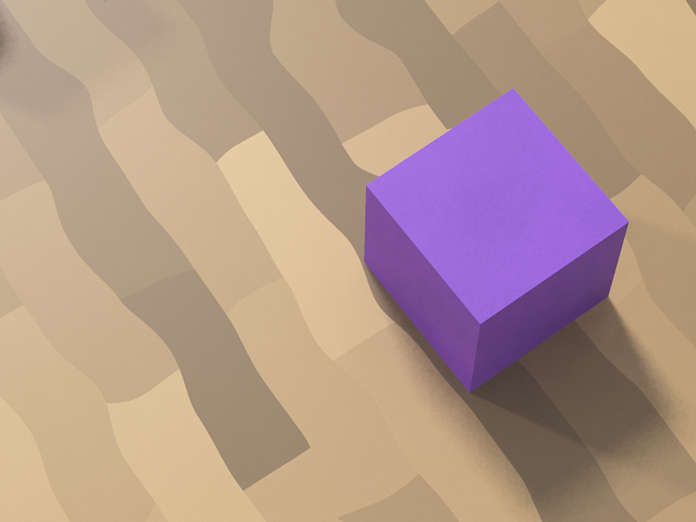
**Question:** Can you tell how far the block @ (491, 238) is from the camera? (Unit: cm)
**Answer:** 58.0 cm

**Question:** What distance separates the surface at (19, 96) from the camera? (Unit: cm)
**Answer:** 65.0 cm

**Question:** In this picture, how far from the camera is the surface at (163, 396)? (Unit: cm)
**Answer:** 61.3 cm

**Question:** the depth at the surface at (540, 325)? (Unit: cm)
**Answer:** 60.6 cm

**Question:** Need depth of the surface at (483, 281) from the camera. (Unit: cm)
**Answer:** 57.5 cm

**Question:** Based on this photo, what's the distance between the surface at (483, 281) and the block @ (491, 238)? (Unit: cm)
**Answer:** 1.2 cm

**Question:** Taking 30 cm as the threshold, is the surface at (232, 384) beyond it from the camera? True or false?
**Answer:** true

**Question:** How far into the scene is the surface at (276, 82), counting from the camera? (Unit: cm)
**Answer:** 65.2 cm

